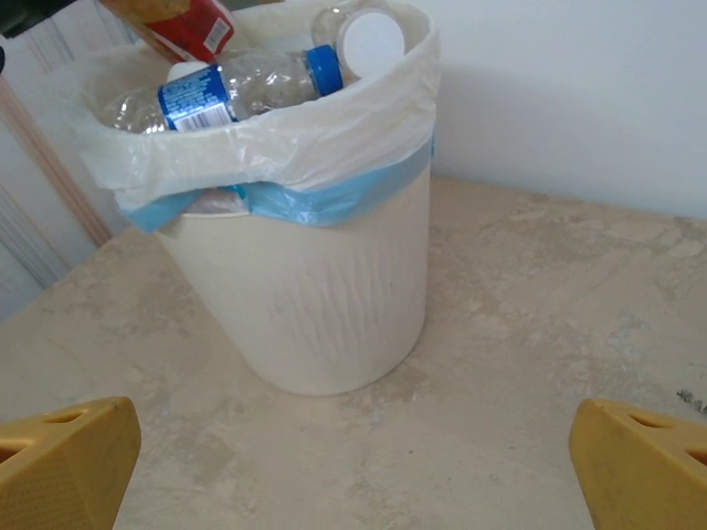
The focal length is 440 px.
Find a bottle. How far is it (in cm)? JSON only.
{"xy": [365, 32], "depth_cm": 25.0}
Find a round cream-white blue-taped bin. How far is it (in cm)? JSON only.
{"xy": [310, 275], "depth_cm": 30.1}
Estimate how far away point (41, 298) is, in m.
0.626
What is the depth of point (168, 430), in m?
0.438
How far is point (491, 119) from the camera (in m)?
0.603
